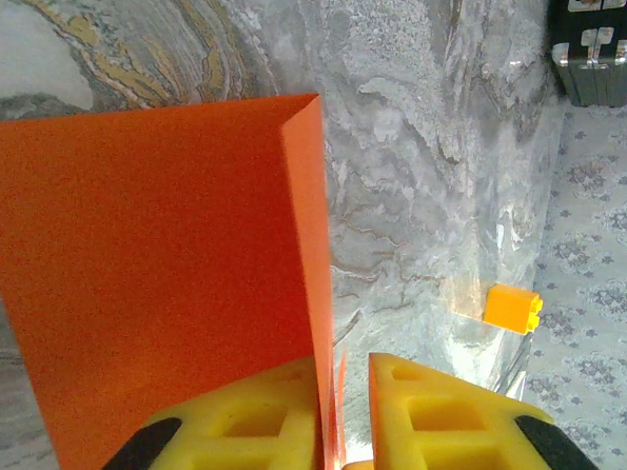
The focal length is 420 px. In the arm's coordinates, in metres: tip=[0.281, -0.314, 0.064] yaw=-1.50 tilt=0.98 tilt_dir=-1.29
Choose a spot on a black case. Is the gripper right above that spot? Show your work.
Black case: pixel (599, 15)
Going straight down, the gripper lands at: (244, 332)
Error right in the image ≈ 0.357 m
Error up in the image ≈ 0.130 m
Image right, in the arm's axes = (cos(yaw), sin(yaw)) = (cos(-1.50), sin(-1.50)) = (0.071, -0.997)
Image up, in the arm's axes = (-sin(yaw), cos(yaw)) = (0.997, 0.071)
Move = error right · image right + error up · image up = 0.357 · (0.071, -0.997) + 0.130 · (0.997, 0.071) = (0.155, -0.347) m
Goal = tip + move = (0.281, -0.314) + (0.155, -0.347) = (0.436, -0.661) m
Length of the move = √(0.155² + (-0.347)²) = 0.380 m
Lined up (within 0.02 m)? 0.380 ≥ 0.02, so no
